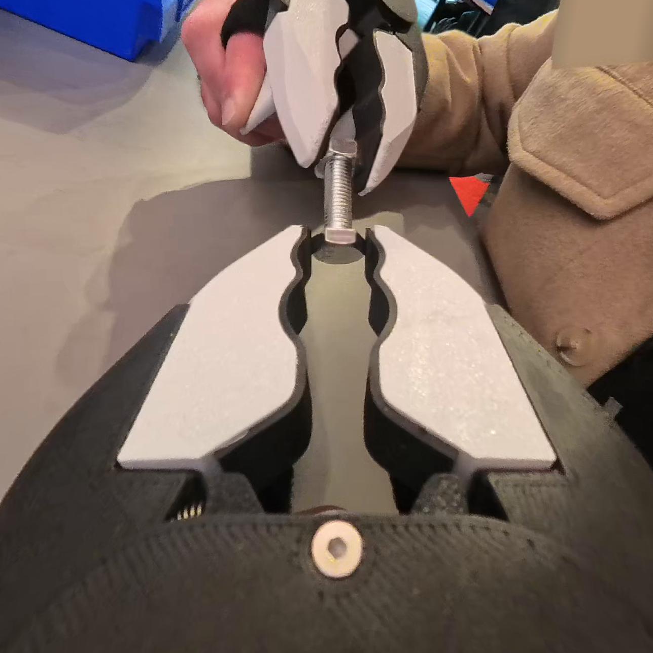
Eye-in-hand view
Need depth of pixel <571, 447> from the camera.
A. 2 centimetres
B. 5 centimetres
C. 3 centimetres
D. 7 centimetres
=> D
Pixel <68, 314> is how far from pixel <571, 447>?
A. 19 centimetres
B. 10 centimetres
C. 5 centimetres
=> A
Distance of pixel <209, 330> from camera < 18 centimetres?
A. Yes
B. No
=> A
Pixel <506, 112> or pixel <131, 40>, farther from camera?
A. pixel <506, 112>
B. pixel <131, 40>
=> A
Nearer to camera: pixel <68, 314>, or pixel <46, 112>?
A. pixel <46, 112>
B. pixel <68, 314>
=> B
Give me the range from the camera to pixel <634, 129>.
A. 20 centimetres
B. 30 centimetres
=> A
Compute the norm of the vector from pixel <209, 330> to pixel <46, 112>.
A. 25 centimetres
B. 54 centimetres
=> A
From pixel <506, 112>, how far is pixel <634, 129>?
A. 19 centimetres
B. 27 centimetres
C. 38 centimetres
=> A
